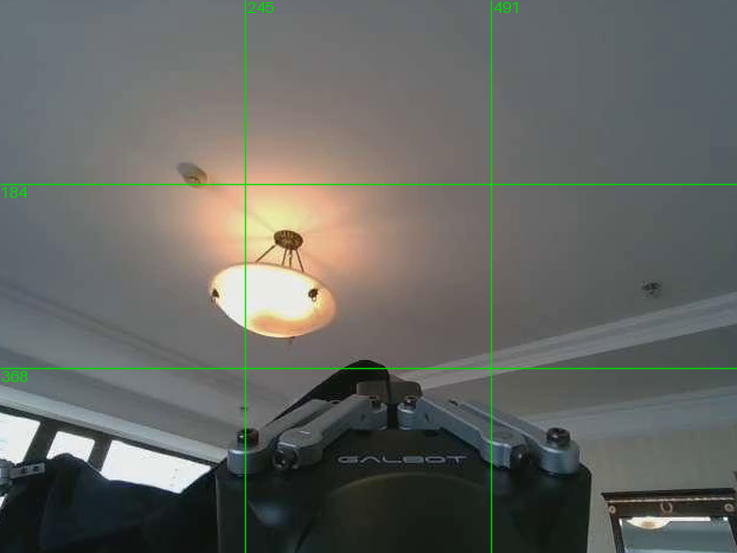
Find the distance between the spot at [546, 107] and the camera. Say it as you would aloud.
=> One hundred fifty-five centimetres.
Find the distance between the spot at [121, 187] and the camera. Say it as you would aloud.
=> Two hundred six centimetres.
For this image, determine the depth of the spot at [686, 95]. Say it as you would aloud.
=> One hundred forty-seven centimetres.
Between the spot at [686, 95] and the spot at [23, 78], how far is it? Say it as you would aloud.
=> Two hundred twenty-four centimetres.
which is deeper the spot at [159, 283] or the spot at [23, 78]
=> The spot at [159, 283].
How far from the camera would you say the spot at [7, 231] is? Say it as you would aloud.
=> Two hundred forty-two centimetres.
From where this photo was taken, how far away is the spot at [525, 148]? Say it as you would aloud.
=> One hundred seventy centimetres.
